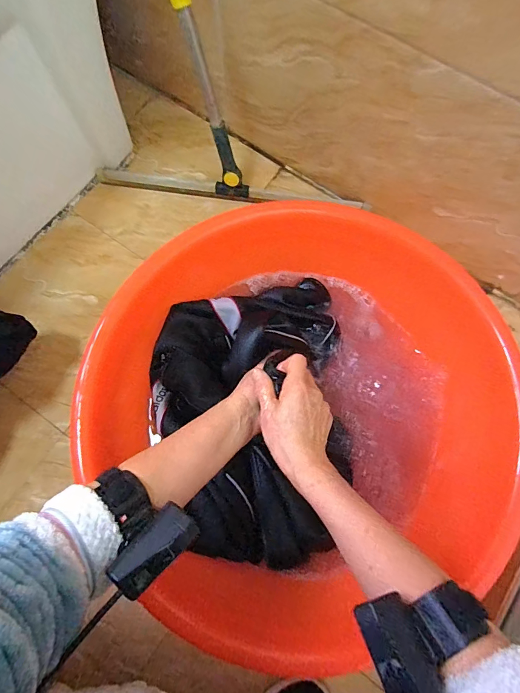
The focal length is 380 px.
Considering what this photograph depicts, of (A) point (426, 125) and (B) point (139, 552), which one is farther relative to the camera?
(A) point (426, 125)

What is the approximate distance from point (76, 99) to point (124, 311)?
35.4 centimetres

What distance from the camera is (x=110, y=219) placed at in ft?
2.29

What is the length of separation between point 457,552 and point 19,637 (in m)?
0.43

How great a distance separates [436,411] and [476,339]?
4.76 inches

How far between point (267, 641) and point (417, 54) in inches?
26.68

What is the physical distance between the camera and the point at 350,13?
0.44 m

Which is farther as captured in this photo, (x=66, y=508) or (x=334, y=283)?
(x=334, y=283)

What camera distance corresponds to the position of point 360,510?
1.070ft

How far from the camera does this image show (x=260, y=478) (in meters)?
0.50

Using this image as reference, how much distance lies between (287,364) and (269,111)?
47.8cm

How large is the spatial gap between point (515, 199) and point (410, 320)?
0.20 meters

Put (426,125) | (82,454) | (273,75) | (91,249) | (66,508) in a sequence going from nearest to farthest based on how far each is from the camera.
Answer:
(66,508), (82,454), (426,125), (273,75), (91,249)

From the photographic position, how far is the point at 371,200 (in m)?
0.66

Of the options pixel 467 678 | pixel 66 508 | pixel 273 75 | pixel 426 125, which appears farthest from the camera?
pixel 273 75

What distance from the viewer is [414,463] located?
0.54 m

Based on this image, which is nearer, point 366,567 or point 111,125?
point 366,567

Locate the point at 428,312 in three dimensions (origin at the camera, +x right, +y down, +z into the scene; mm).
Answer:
(242, -48, 544)

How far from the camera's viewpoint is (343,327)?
582 mm

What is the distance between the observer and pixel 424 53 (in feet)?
1.39

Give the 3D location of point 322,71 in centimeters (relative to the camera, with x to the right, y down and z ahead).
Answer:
(8.5, -37.5, 51.5)

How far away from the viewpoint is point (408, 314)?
0.57 metres

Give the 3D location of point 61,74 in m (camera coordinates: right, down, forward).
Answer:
(-0.277, -0.379, 0.527)
